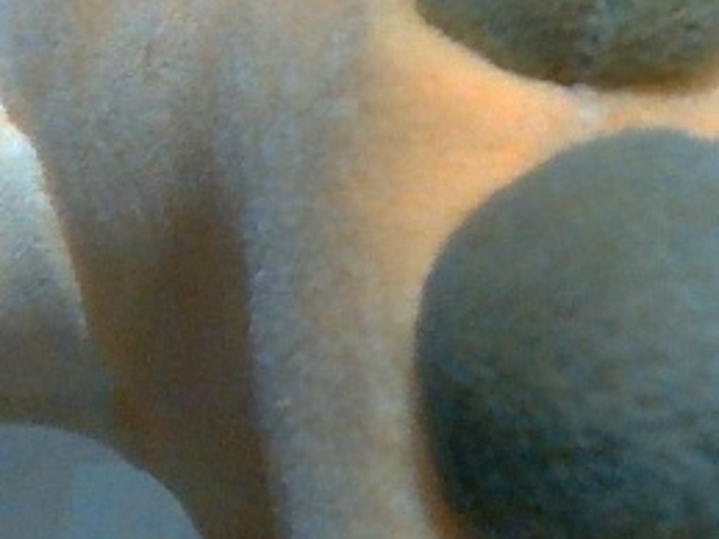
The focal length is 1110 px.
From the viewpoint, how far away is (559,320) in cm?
4.8

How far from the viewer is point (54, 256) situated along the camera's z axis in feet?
0.37

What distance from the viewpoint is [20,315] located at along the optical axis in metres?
0.11

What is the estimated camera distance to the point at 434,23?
6.3 centimetres

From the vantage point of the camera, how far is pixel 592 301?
0.05 m

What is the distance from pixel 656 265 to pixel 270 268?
0.03 meters

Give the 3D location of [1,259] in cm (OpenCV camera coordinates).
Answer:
(-3.6, -0.1, 11.2)

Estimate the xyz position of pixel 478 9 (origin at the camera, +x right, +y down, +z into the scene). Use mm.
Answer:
(7, -14, 61)

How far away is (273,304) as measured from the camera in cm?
6.6

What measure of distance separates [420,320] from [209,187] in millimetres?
36

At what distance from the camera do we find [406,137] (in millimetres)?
60

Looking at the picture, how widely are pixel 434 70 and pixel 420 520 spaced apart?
0.02 metres

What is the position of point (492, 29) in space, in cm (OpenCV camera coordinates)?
(0.7, -1.3, 6.0)

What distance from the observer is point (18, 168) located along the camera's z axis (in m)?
0.11

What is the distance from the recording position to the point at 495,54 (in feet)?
0.20

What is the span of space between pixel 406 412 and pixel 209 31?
0.05m

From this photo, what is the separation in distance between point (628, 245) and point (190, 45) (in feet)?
0.18
